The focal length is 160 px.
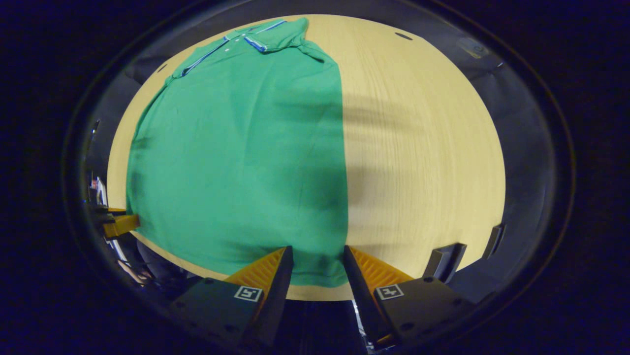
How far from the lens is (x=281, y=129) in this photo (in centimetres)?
13.8

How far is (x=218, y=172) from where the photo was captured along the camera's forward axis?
0.135 m

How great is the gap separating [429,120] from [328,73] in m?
0.137

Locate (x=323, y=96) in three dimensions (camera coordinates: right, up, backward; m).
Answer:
(0.007, 0.101, -0.141)

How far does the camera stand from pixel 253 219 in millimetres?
133

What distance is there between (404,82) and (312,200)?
0.210 m

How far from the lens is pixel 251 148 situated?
137 millimetres

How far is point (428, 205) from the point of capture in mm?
133

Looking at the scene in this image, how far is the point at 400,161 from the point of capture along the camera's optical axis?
0.447ft

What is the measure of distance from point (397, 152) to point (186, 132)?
0.794ft

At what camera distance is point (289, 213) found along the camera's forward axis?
13.4cm

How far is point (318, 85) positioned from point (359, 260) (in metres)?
0.197

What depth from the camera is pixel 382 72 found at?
0.146 metres

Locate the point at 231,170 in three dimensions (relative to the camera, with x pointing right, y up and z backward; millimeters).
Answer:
(-81, 13, -135)

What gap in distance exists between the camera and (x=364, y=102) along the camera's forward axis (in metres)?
0.141

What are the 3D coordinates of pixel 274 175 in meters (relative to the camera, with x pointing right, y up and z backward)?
(-0.036, 0.007, -0.136)

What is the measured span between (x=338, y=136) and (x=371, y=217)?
0.088 metres

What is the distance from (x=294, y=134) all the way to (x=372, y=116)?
81mm
